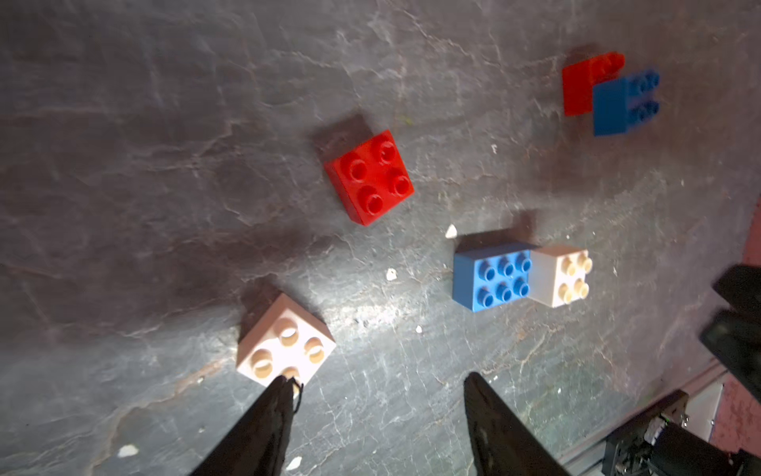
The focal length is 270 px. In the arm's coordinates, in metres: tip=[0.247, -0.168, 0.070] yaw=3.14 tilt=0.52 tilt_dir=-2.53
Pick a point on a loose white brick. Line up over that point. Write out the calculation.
Loose white brick: at (286, 340)
Going straight down, the gripper lands at: (332, 316)
Error right in the image ≈ -0.026 m
Error up in the image ≈ 0.003 m
Image right, in the arm's axes = (cos(yaw), sin(yaw)) = (cos(3.14), sin(3.14)) = (-1.000, 0.002)
Image up, in the arm's axes = (-sin(yaw), cos(yaw)) = (-0.002, -1.000)
Move = error right * image right + error up * image up = -0.026 * (-1.000, 0.002) + 0.003 * (-0.002, -1.000) = (0.026, -0.003) m
Goal = tip + move = (0.247, -0.168) + (0.026, -0.003) = (0.273, -0.171) m
Length of the move = sqrt(0.026^2 + (-0.003)^2) = 0.026 m
Already lined up (within 0.02 m)? 0.026 >= 0.02, so no
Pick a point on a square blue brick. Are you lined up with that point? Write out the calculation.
Square blue brick: at (621, 103)
Going straight down, the gripper lands at: (332, 316)
Error right in the image ≈ 0.181 m
Error up in the image ≈ 0.113 m
Image right, in the arm's axes = (cos(yaw), sin(yaw)) = (cos(3.14), sin(3.14)) = (-1.000, 0.002)
Image up, in the arm's axes = (-sin(yaw), cos(yaw)) = (-0.002, -1.000)
Move = error right * image right + error up * image up = 0.181 * (-1.000, 0.002) + 0.113 * (-0.002, -1.000) = (-0.181, -0.113) m
Goal = tip + move = (0.247, -0.168) + (-0.181, -0.113) = (0.066, -0.281) m
Length of the move = sqrt((-0.181)^2 + (-0.113)^2) = 0.213 m
Lined up (within 0.02 m)? 0.213 >= 0.02, so no
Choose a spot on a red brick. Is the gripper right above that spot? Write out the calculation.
Red brick: at (370, 176)
Going straight down, the gripper lands at: (332, 316)
Error right in the image ≈ 0.015 m
Error up in the image ≈ 0.070 m
Image right, in the arm's axes = (cos(yaw), sin(yaw)) = (cos(3.14), sin(3.14)) = (-1.000, 0.002)
Image up, in the arm's axes = (-sin(yaw), cos(yaw)) = (-0.002, -1.000)
Move = error right * image right + error up * image up = 0.015 * (-1.000, 0.002) + 0.070 * (-0.002, -1.000) = (-0.015, -0.070) m
Goal = tip + move = (0.247, -0.168) + (-0.015, -0.070) = (0.232, -0.238) m
Length of the move = sqrt((-0.015)^2 + (-0.070)^2) = 0.072 m
Lined up (within 0.02 m)? 0.072 >= 0.02, so no
